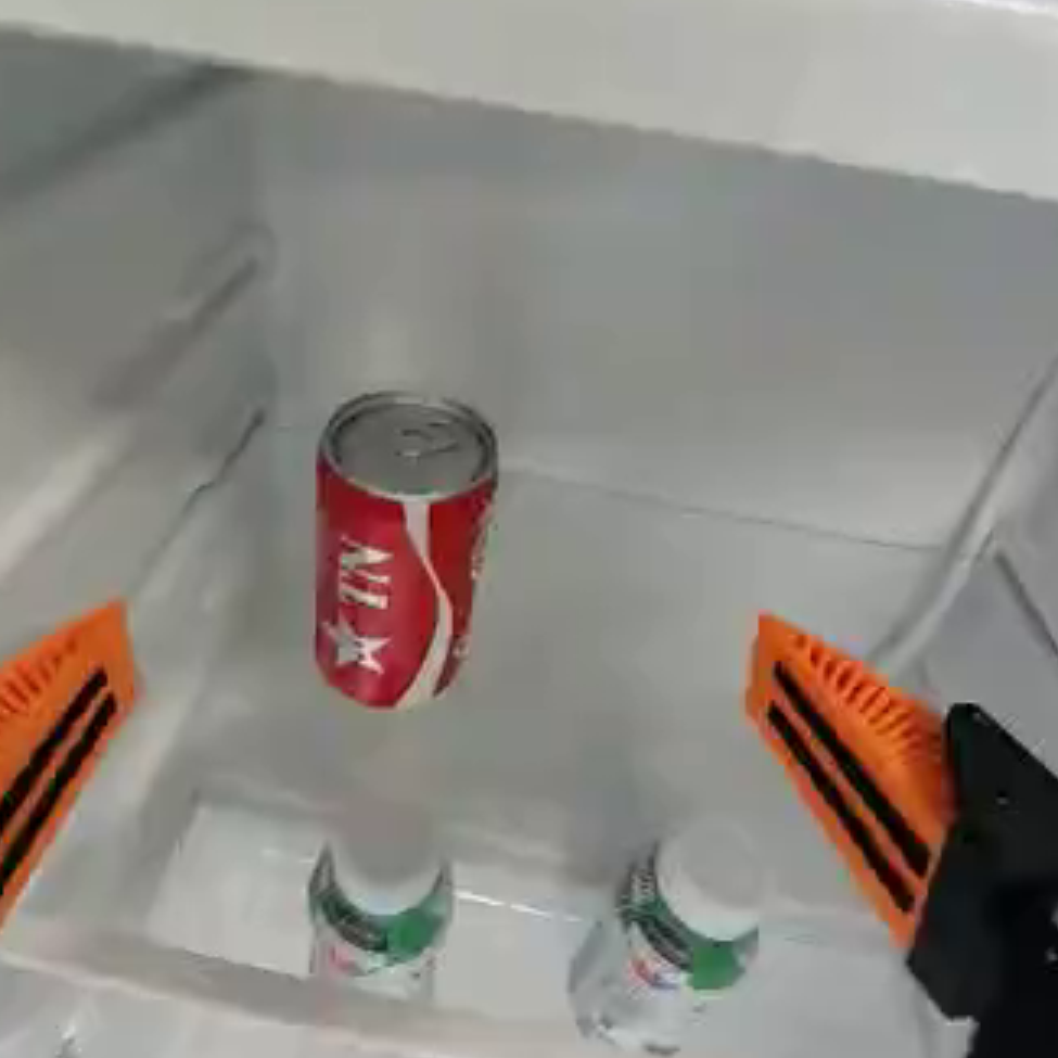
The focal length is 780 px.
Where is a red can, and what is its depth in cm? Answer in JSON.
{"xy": [405, 558], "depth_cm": 24.1}
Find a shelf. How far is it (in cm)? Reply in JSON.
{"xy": [649, 672], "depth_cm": 46.5}
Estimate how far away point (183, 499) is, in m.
0.338
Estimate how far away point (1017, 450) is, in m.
0.357
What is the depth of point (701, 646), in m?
0.458
